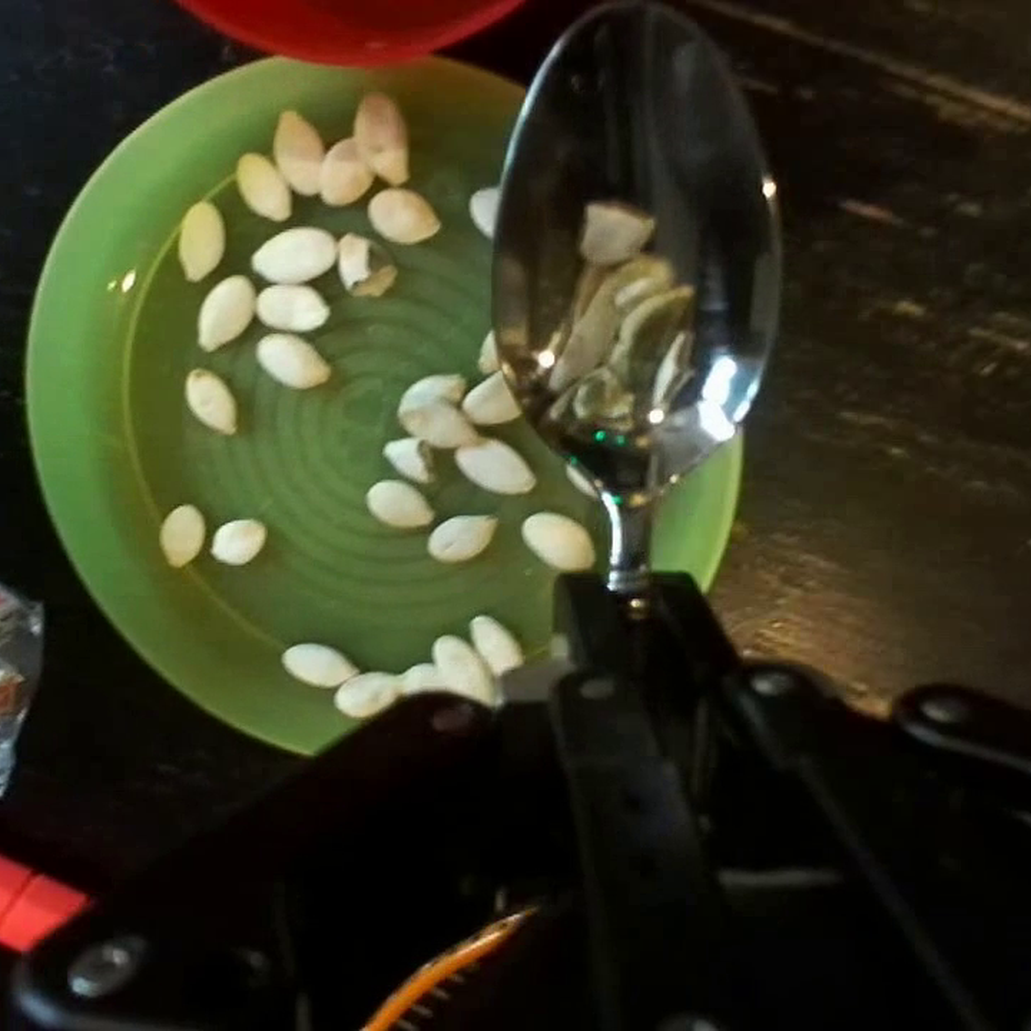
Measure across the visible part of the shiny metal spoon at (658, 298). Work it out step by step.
Physical span: about 4.2 cm
Opposite edges: (493, 293), (778, 303)
Apparent span = sqrt((778 - 493)^2 + (303 - 293)^2) = 285 px
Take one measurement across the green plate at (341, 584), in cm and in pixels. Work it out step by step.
Physical span: about 15.9 cm
Opposite edges: (238, 69), (351, 657)
Apparent span = sqrt((351 - 238)^2 + (657 - 69)^2) = 599 px
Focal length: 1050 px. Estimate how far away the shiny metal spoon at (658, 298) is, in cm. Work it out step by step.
Depth = focal length * physical span / apparent span = 1050 * 4.2 / 285 = 15.5 cm
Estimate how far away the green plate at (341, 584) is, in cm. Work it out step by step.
Depth = focal length * physical span / apparent span = 1050 * 15.9 / 599 = 27.9 cm
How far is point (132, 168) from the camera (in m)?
0.266
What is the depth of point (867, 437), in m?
0.259
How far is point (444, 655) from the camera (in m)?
0.295
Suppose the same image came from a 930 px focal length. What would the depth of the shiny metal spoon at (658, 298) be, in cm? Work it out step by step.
Depth = focal length * physical span / apparent span = 930 * 4.2 / 285 = 13.7 cm
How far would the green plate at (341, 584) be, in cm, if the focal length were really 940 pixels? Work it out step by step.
Depth = focal length * physical span / apparent span = 940 * 15.9 / 599 = 25.0 cm
